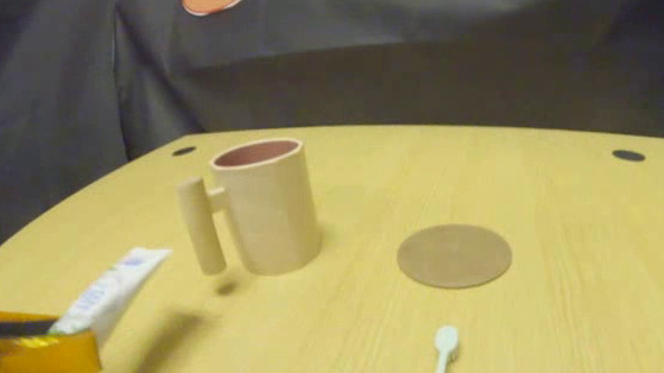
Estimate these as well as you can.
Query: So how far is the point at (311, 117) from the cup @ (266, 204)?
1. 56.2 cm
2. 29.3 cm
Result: 1
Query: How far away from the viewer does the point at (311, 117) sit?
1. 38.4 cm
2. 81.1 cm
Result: 2
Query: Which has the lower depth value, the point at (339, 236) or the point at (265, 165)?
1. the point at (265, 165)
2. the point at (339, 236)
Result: 1
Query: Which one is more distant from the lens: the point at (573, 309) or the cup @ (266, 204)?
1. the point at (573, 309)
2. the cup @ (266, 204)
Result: 2
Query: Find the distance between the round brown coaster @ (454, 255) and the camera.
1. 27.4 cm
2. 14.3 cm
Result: 1
